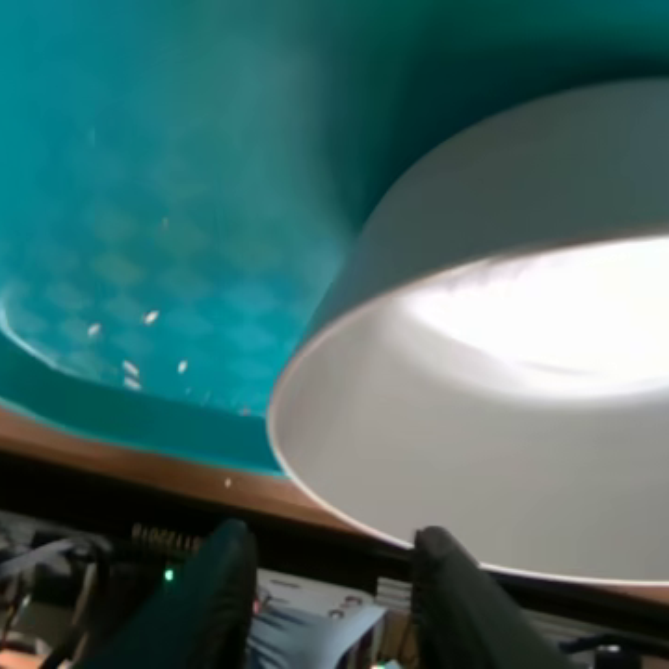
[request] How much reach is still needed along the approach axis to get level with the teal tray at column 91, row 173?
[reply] 6.1 cm in the pointing direction.
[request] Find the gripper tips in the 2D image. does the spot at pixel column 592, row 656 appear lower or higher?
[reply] In the 2D image, the spot at pixel column 592, row 656 appears lower than the gripper tips.
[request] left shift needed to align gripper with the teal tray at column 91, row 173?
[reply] Yes.
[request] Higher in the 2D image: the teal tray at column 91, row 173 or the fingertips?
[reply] In the 2D image, the teal tray at column 91, row 173 appears higher than the fingertips.
